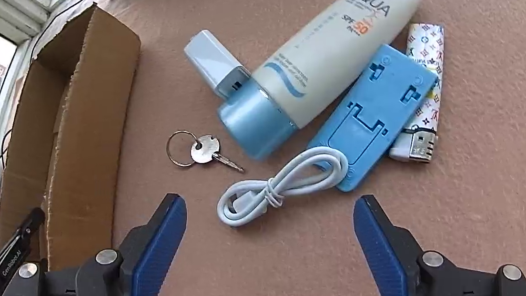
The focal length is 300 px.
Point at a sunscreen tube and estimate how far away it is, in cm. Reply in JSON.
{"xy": [315, 72], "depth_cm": 15.0}
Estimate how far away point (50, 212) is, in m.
0.15
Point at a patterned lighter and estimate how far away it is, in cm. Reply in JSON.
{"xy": [431, 109], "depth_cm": 13.4}
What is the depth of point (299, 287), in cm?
14.1
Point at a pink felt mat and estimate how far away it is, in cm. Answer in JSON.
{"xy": [506, 29], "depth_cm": 13.4}
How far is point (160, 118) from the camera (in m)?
0.22
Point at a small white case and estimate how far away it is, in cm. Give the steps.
Pixel: (215, 62)
Edge pixels: (201, 76), (229, 51)
Apparent size = sqrt((229 - 201)^2 + (76 - 51)^2) = 38 px
Real size: about 2.2 cm
Distance from the camera = focal length * real size / apparent size = 300 * 2.2 / 38 = 17.4 cm
